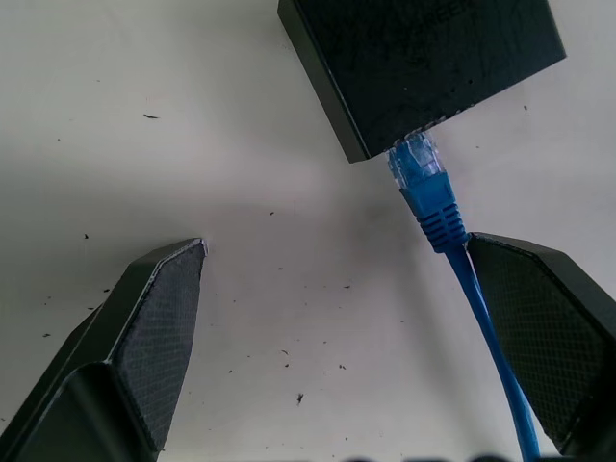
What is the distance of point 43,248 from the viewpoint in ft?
0.307

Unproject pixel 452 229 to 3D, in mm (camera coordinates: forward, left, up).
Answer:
(94, -37, 0)

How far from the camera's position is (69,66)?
90 mm

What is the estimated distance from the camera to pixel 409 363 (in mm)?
116

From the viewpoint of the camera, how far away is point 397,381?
0.116m

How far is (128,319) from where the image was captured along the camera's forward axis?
6.2 cm

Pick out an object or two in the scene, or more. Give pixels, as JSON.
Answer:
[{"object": "blue Ethernet cable", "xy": [430, 192]}]

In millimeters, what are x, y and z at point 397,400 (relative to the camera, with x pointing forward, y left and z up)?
(117, -29, -53)

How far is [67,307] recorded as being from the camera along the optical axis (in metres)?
0.096

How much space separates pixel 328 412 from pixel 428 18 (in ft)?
0.354

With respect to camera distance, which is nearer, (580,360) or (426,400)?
(580,360)

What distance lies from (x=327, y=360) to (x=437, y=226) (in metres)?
0.051

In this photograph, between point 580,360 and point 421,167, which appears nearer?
point 580,360

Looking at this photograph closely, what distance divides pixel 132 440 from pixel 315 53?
0.268ft

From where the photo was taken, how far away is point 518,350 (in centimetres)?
8.1

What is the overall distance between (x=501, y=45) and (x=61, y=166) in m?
0.107

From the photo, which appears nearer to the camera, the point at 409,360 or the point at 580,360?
the point at 580,360

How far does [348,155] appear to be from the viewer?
99 mm
